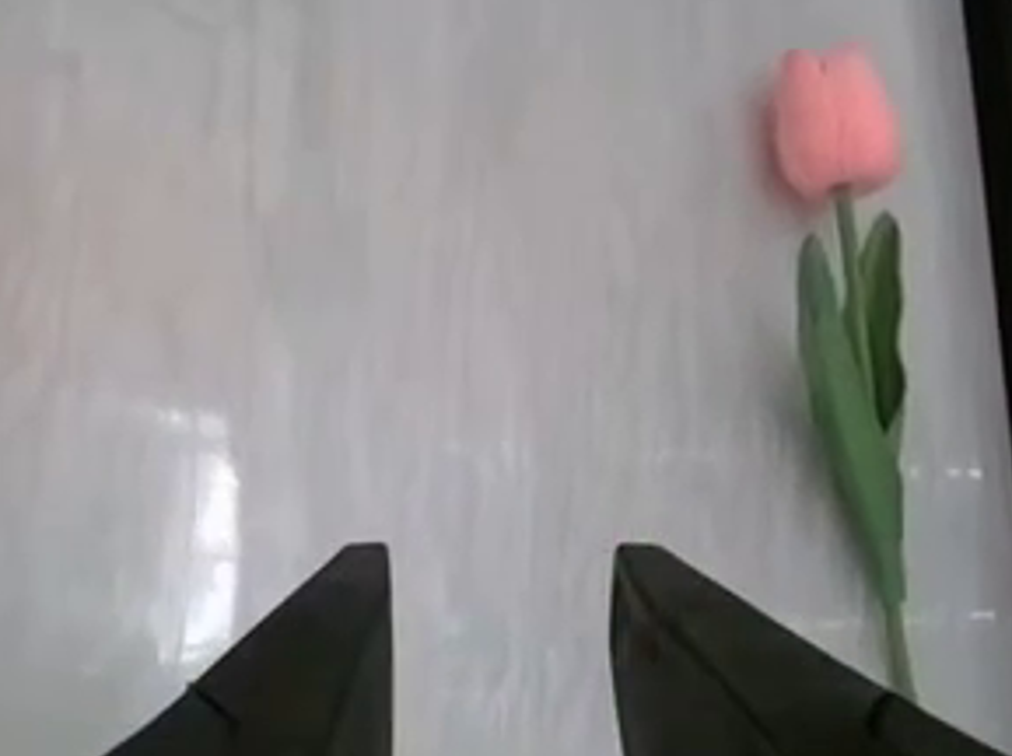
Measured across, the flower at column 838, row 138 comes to 35 mm.
